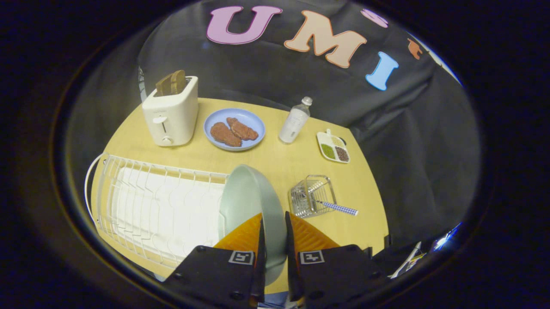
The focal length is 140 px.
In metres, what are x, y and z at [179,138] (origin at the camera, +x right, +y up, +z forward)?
(-0.288, 0.071, 0.328)

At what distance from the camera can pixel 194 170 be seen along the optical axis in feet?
1.002

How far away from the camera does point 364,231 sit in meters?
0.390

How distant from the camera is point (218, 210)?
295mm

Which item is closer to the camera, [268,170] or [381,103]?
[268,170]

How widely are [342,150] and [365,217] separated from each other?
0.345m

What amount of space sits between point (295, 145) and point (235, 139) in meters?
0.225

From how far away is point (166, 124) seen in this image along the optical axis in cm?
26.4

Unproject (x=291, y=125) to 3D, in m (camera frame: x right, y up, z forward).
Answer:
(0.039, 0.126, 0.437)

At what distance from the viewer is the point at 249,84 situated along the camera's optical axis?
2.040 feet

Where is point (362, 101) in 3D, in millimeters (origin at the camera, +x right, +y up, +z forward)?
(493, 400, 664)

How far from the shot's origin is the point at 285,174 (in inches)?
17.10

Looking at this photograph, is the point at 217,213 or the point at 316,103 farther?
the point at 316,103

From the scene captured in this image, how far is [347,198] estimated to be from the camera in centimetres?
45.7

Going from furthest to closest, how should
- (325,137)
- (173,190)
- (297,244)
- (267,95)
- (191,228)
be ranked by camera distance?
(267,95)
(325,137)
(173,190)
(191,228)
(297,244)

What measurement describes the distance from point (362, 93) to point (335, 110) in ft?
0.723

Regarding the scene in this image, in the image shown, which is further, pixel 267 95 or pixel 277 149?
pixel 267 95

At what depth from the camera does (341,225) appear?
382 mm

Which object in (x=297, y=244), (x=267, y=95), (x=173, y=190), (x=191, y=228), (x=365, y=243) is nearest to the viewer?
(x=297, y=244)

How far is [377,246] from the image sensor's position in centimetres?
36.1

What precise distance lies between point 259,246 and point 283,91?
2.501ft

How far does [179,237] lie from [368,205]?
658 millimetres

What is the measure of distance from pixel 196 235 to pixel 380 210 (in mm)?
700
